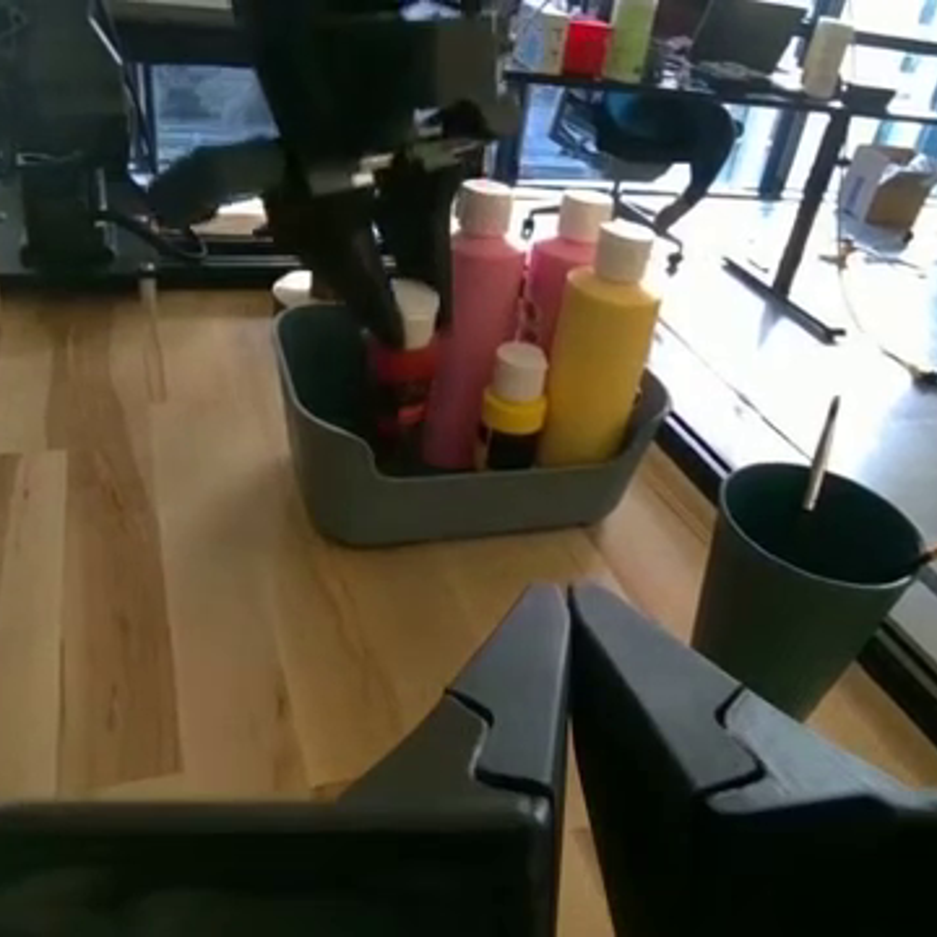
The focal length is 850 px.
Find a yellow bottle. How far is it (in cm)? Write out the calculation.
Pixel: (610, 339)
Opposite edges: (575, 463), (628, 225)
Apparent span = √((628 - 575)² + (463 - 225)²) = 244 px
Physical span ≈ 12.8 cm
Distance from the camera = focal length × physical span / apparent span = 850 × 12.8 / 244 = 44.6 cm
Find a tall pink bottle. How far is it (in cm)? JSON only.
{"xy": [482, 298], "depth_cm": 43.8}
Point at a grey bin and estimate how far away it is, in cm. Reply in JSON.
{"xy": [428, 482], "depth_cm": 41.6}
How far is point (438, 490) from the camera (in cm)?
42.3
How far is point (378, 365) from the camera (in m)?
0.409
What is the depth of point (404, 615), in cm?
40.5
